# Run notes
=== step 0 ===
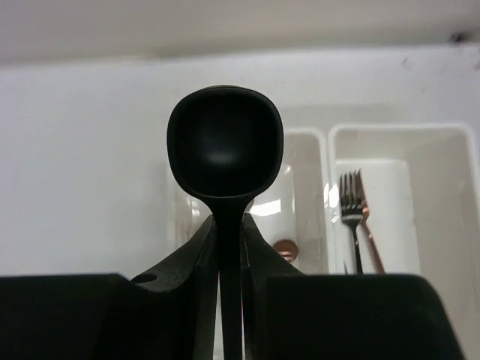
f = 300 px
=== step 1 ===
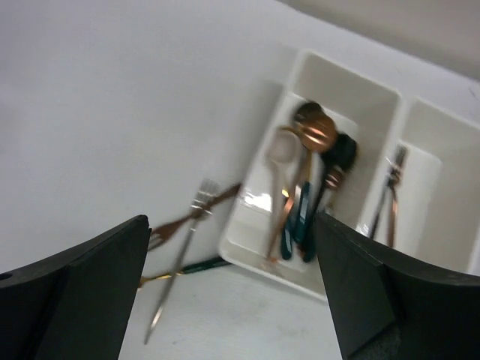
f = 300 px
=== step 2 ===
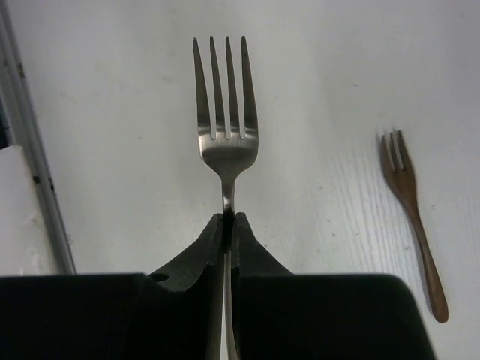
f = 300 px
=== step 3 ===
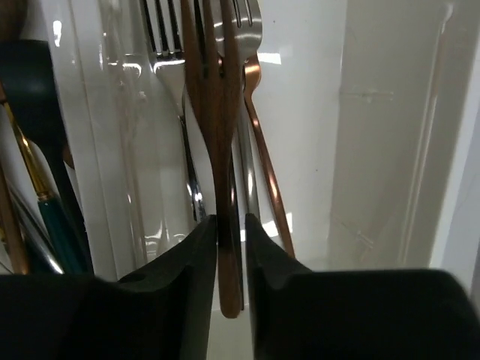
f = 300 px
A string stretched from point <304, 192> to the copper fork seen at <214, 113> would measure 0.106 m.
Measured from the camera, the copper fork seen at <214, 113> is 0.137 m away.
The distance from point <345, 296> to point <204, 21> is 0.148 m.
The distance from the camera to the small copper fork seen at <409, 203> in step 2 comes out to 0.251 m.
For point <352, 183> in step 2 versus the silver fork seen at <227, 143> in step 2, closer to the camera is the silver fork seen at <227, 143> in step 2.
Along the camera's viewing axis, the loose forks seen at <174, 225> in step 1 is 0.397 m out.
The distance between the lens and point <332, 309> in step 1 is 0.120 m.
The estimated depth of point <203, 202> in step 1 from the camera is 0.406 m.
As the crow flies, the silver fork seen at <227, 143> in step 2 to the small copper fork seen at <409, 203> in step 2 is 0.193 m.
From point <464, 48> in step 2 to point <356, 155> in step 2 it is 0.115 m.
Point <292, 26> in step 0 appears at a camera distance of 0.353 m.
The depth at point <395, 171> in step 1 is 0.429 m.
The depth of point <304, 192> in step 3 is 0.216 m.
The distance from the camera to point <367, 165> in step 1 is 0.372 m.
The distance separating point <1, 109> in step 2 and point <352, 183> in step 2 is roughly 0.375 m.
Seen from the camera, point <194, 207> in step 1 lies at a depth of 0.404 m.
